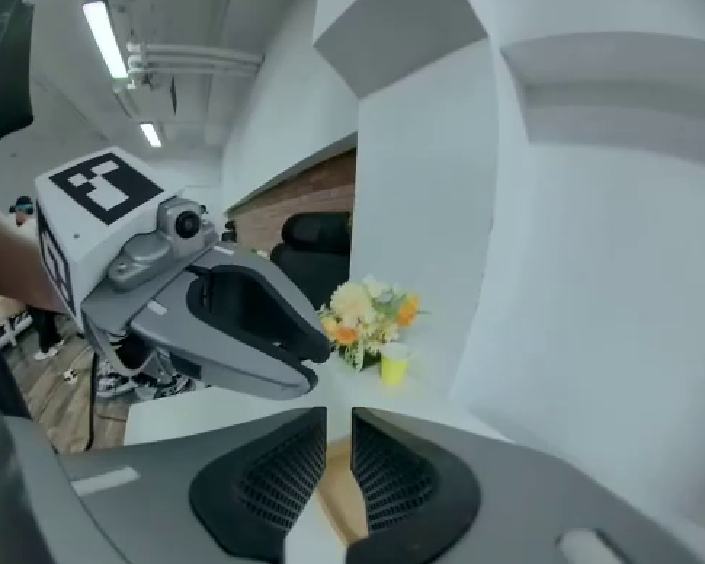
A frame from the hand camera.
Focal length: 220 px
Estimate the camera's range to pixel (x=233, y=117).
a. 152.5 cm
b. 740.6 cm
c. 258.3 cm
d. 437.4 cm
c. 258.3 cm

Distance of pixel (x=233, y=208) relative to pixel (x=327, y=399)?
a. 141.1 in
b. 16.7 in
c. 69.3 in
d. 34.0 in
a. 141.1 in

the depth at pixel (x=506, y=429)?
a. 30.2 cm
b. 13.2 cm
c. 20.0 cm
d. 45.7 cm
d. 45.7 cm

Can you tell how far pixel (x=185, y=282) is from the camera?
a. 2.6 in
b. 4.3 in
b. 4.3 in

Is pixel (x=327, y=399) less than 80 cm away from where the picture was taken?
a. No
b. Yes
b. Yes

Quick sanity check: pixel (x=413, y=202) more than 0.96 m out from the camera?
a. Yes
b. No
b. No

